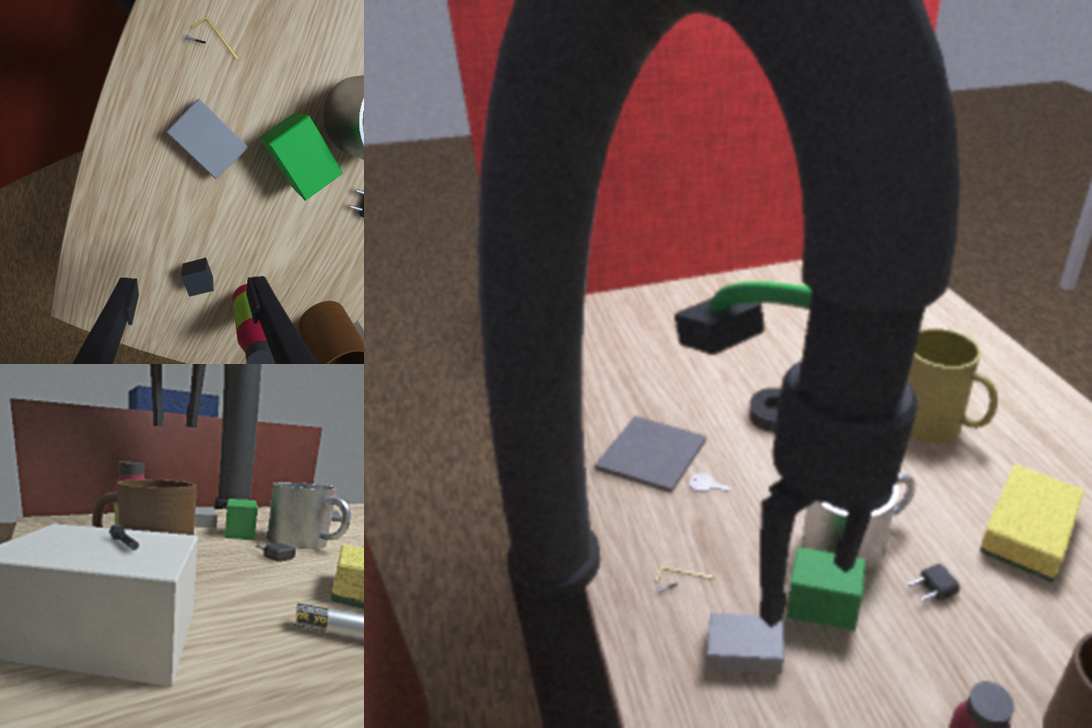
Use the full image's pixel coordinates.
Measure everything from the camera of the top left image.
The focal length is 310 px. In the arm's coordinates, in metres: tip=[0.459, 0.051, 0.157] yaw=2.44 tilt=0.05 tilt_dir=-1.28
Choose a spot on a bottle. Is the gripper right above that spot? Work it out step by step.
Bottle: pixel (249, 331)
Spot straight below the gripper: (198, 202)
Offset right in the picture ≈ 0.051 m
Offset up in the picture ≈ -0.107 m
Picture right, in the arm's axes = (cos(yaw), sin(yaw)) = (cos(2.44), sin(2.44)) = (-0.764, 0.645)
Picture up, in the arm's axes = (-sin(yaw), cos(yaw)) = (-0.645, -0.764)
Move = offset right · picture right + offset up · picture up = 0.051 · (-0.764, 0.645) + (-0.107) · (-0.645, -0.764) = (0.030, 0.115) m
New position = tip + move = (0.459, 0.051) + (0.030, 0.115) = (0.489, 0.166) m
Length of the move = √(0.030² + 0.115²) = 0.119 m
Lined up (within 0.02 m)? 0.119 ≥ 0.02, so no
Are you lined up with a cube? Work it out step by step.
Cube: pixel (197, 276)
Spot straight below the gripper: (198, 202)
Offset right in the picture ≈ -0.001 m
Offset up in the picture ≈ -0.075 m
Picture right, in the arm's axes = (cos(yaw), sin(yaw)) = (cos(2.44), sin(2.44)) = (-0.764, 0.645)
Picture up, in the arm's axes = (-sin(yaw), cos(yaw)) = (-0.645, -0.764)
Move = offset right · picture right + offset up · picture up = -0.001 · (-0.764, 0.645) + (-0.075) · (-0.645, -0.764) = (0.049, 0.057) m
New position = tip + move = (0.459, 0.051) + (0.049, 0.057) = (0.508, 0.108) m
Length of the move = √(0.049² + 0.057²) = 0.075 m
Lined up (within 0.02 m)? 0.075 ≥ 0.02, so no
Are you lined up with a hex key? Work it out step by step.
Hex key: pixel (218, 33)
Spot straight below the gripper: (198, 202)
Offset right in the picture ≈ 0.020 m
Offset up in the picture ≈ 0.174 m
Picture right, in the arm's axes = (cos(yaw), sin(yaw)) = (cos(2.44), sin(2.44)) = (-0.764, 0.645)
Picture up, in the arm's axes = (-sin(yaw), cos(yaw)) = (-0.645, -0.764)
Move = offset right · picture right + offset up · picture up = 0.020 · (-0.764, 0.645) + 0.174 · (-0.645, -0.764) = (-0.128, -0.120) m
New position = tip + move = (0.459, 0.051) + (-0.128, -0.120) = (0.331, -0.069) m
Length of the move = √((-0.128)² + (-0.120)²) = 0.175 m
Lined up (within 0.02 m)? 0.175 ≥ 0.02, so no
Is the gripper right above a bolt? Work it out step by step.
Bolt: pixel (194, 40)
Spot straight below the gripper: (198, 202)
Offset right in the picture ≈ -0.004 m
Offset up in the picture ≈ 0.167 m
Picture right, in the arm's axes = (cos(yaw), sin(yaw)) = (cos(2.44), sin(2.44)) = (-0.764, 0.645)
Picture up, in the arm's axes = (-sin(yaw), cos(yaw)) = (-0.645, -0.764)
Move = offset right · picture right + offset up · picture up = -0.004 · (-0.764, 0.645) + 0.167 · (-0.645, -0.764) = (-0.105, -0.130) m
New position = tip + move = (0.459, 0.051) + (-0.105, -0.130) = (0.354, -0.079) m
Length of the move = √((-0.105)² + (-0.130)²) = 0.167 m
Lined up (within 0.02 m)? 0.167 ≥ 0.02, so no
